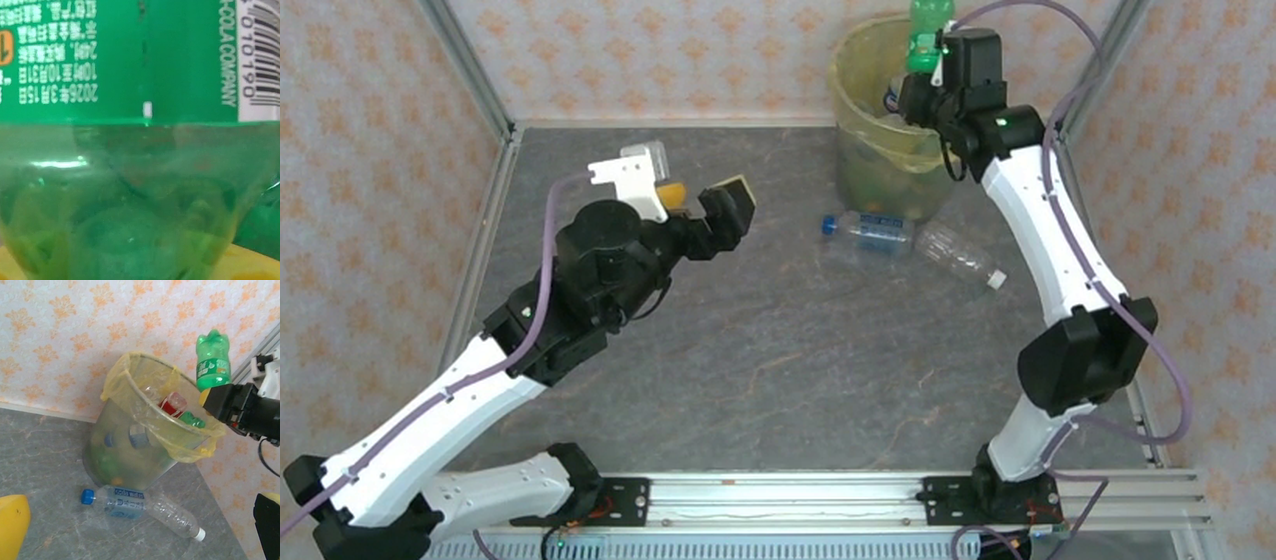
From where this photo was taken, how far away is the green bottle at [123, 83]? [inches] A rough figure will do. 2
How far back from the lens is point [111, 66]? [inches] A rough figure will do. 2
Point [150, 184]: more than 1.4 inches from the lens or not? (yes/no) Yes
